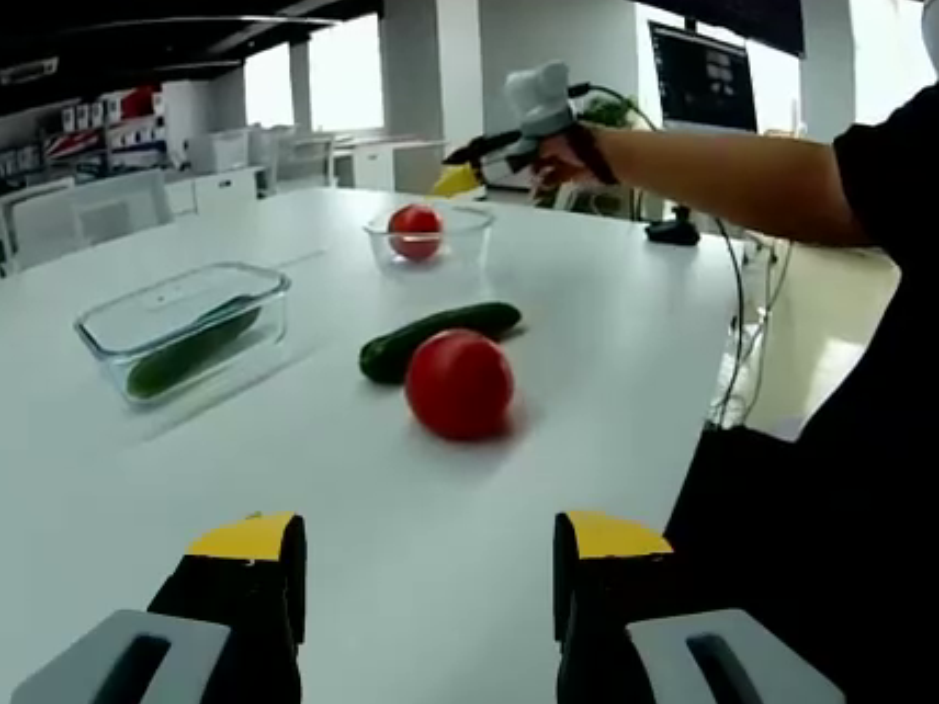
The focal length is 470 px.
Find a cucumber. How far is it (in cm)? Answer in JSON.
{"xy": [189, 354], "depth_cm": 32.9}
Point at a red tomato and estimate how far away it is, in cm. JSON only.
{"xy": [459, 387], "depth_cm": 27.6}
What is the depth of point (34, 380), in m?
0.346
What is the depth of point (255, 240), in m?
0.800
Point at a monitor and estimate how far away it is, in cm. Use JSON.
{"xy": [703, 73], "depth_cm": 81.7}
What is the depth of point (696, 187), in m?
0.397
